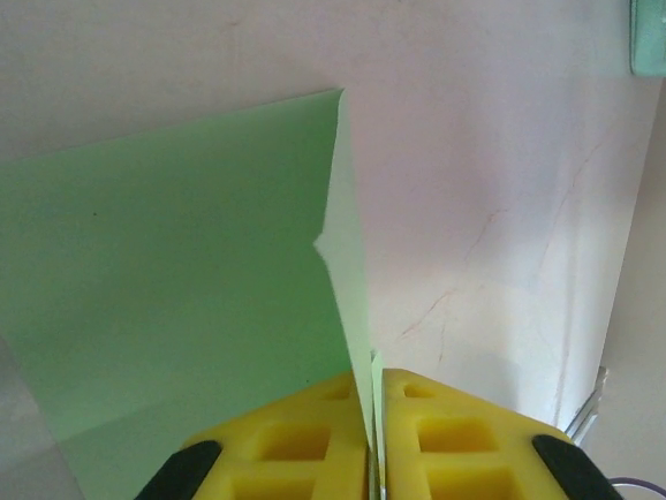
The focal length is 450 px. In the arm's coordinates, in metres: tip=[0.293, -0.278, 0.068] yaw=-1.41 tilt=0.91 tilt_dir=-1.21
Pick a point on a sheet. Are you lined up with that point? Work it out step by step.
Sheet: at (173, 281)
Going straight down, the gripper lands at: (235, 320)
Offset right in the image ≈ -0.015 m
Offset up in the image ≈ 0.017 m
Image right, in the arm's axes = (cos(yaw), sin(yaw)) = (cos(-1.41), sin(-1.41)) = (0.160, -0.987)
Image up, in the arm's axes = (-sin(yaw), cos(yaw)) = (0.987, 0.160)
Move = offset right × image right + offset up × image up = -0.015 × (0.160, -0.987) + 0.017 × (0.987, 0.160) = (0.014, 0.018) m
Goal = tip + move = (0.293, -0.278) + (0.014, 0.018) = (0.307, -0.260) m
Distance to move = √(0.014² + 0.018²) = 0.023 m
Lined up (within 0.02 m)? 0.023 ≥ 0.02, so no
